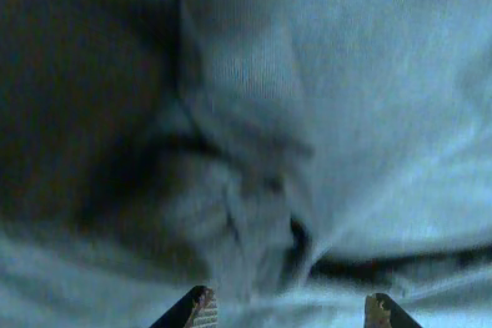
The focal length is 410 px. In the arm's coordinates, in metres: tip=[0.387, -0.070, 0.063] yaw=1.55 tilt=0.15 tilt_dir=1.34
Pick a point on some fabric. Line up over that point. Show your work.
Fabric: pixel (276, 120)
Going straight down, the gripper lands at: (265, 168)
Gap right in the picture ≈ 0.005 m
Gap up in the picture ≈ 0.019 m
Picture right, in the arm's axes = (cos(yaw), sin(yaw)) = (cos(1.55), sin(1.55)) = (0.021, 1.000)
Picture up, in the arm's axes = (-sin(yaw), cos(yaw)) = (-1.000, 0.021)
Move = gap right * picture right + gap up * picture up = 0.005 * (0.021, 1.000) + 0.019 * (-1.000, 0.021) = (-0.019, 0.005) m
Target = tip + move = (0.387, -0.070) + (-0.019, 0.005) = (0.368, -0.065) m
Distance to move = sqrt((-0.019)^2 + 0.005^2) = 0.01965 m
Lined up before the move (within 0.02 m)? 0.01965 < 0.02, so yes
